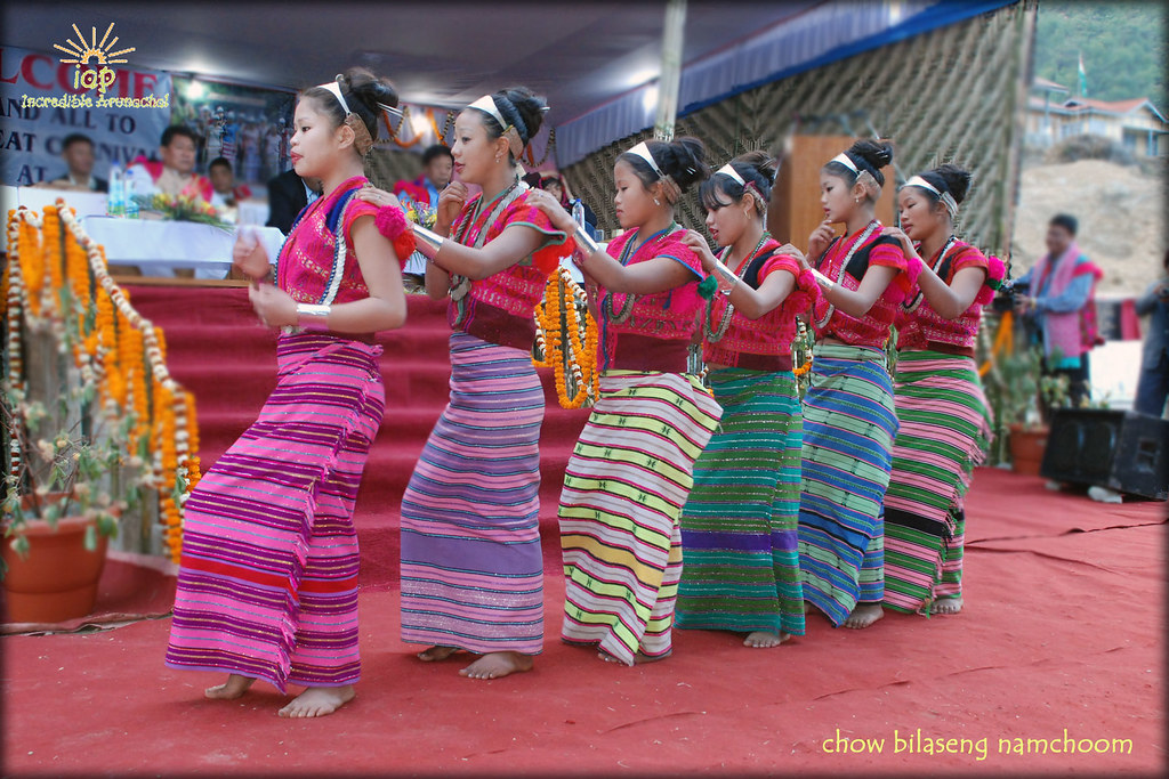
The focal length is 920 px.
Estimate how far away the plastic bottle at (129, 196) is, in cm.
463.7
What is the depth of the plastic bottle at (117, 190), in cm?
467.2
